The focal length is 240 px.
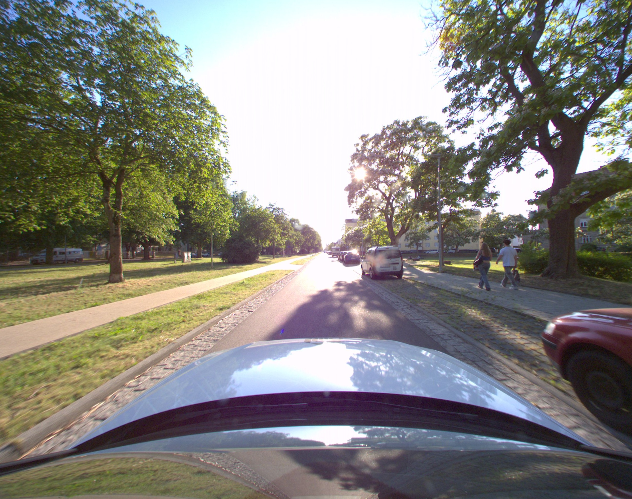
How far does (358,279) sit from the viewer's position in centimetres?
1325

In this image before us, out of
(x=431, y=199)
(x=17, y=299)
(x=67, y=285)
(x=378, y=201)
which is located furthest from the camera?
(x=378, y=201)

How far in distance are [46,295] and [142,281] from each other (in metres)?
3.36

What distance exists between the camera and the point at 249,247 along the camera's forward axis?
26082mm

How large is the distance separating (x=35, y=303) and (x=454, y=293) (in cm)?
1193

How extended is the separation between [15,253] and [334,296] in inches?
2560

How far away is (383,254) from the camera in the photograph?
1250 centimetres

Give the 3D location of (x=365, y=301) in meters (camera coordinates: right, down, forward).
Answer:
(1.33, 1.57, 7.06)

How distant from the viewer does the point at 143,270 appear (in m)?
17.1

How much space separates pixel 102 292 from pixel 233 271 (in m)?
9.68

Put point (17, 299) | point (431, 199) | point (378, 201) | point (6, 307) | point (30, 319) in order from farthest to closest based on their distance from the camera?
point (378, 201)
point (431, 199)
point (17, 299)
point (6, 307)
point (30, 319)

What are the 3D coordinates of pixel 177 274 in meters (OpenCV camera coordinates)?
(-8.14, 1.49, 13.46)

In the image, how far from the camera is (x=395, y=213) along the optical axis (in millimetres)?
31879

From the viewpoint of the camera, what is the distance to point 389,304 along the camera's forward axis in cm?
688

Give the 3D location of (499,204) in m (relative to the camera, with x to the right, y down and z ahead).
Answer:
(12.38, -2.96, 16.32)

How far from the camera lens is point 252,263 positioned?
27141 millimetres

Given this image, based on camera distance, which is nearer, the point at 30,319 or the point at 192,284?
the point at 30,319

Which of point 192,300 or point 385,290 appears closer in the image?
point 192,300

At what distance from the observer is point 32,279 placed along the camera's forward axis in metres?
11.8

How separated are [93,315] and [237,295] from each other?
11.7 ft

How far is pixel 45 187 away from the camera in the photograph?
8465mm

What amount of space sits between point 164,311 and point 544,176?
1419 cm
